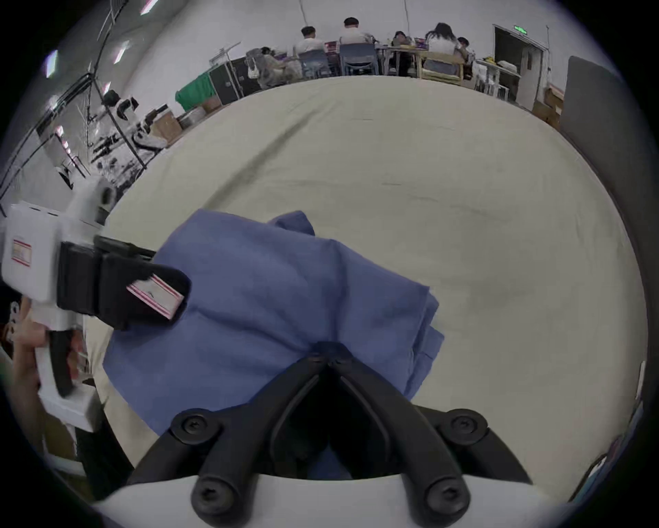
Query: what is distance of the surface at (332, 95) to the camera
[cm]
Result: Around 44.4 cm
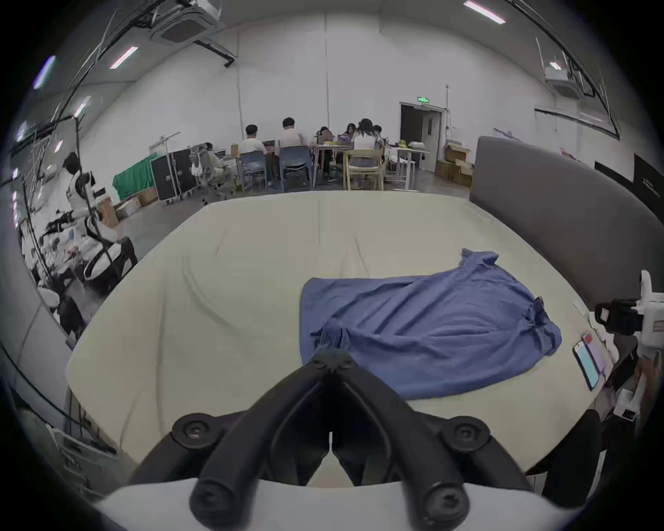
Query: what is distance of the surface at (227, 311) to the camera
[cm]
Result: Around 43.5 cm
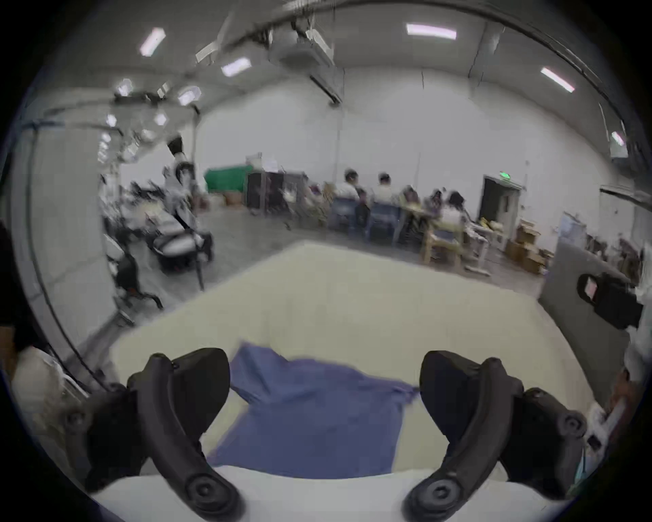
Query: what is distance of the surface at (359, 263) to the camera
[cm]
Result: Around 122.1 cm
